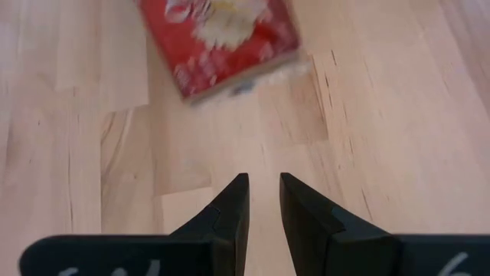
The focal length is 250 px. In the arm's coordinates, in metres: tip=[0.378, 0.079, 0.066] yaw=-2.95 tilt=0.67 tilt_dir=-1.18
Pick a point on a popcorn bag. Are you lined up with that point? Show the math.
Popcorn bag: at (225, 39)
Spot straight below the gripper: (274, 194)
Error right in the image ≈ -0.036 m
Error up in the image ≈ 0.126 m
Image right, in the arm's axes = (cos(yaw), sin(yaw)) = (cos(-2.95), sin(-2.95)) = (-0.982, -0.190)
Image up, in the arm's axes = (-sin(yaw), cos(yaw)) = (0.190, -0.982)
Move = error right · image right + error up · image up = -0.036 · (-0.982, -0.190) + 0.126 · (0.190, -0.982) = (0.059, -0.117) m
Target = tip + move = (0.378, 0.079) + (0.059, -0.117) = (0.437, -0.038) m
Distance to move = √(0.059² + (-0.117)²) = 0.131 m
Lined up (within 0.02 m)? 0.131 ≥ 0.02, so no
